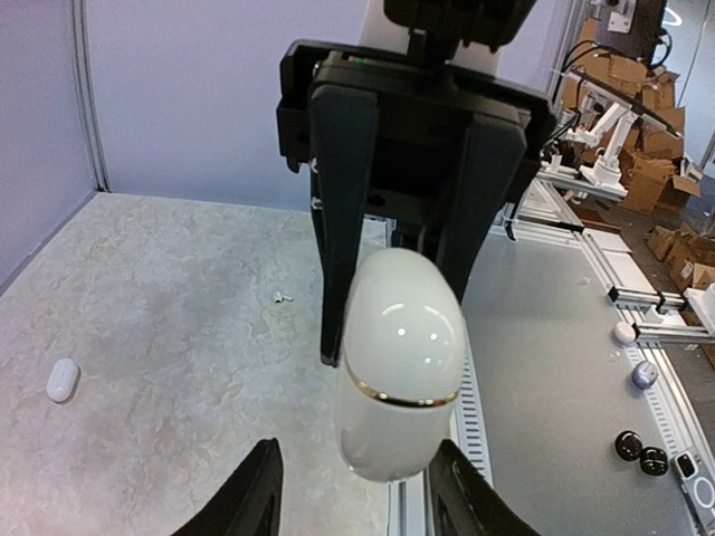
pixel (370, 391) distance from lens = 68 millimeters
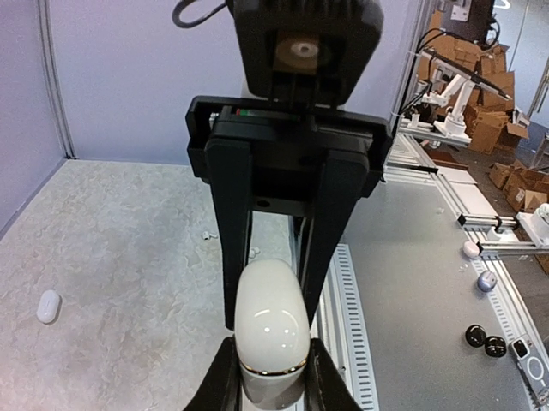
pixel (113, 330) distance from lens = 407 millimeters
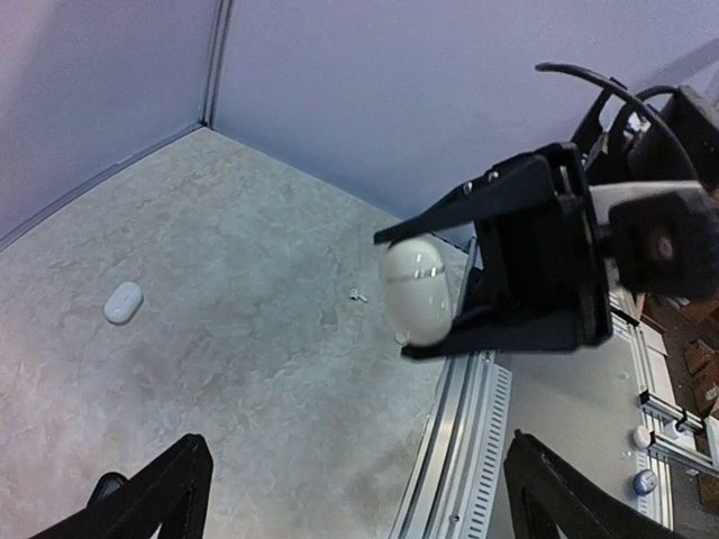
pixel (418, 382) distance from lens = 538 millimeters
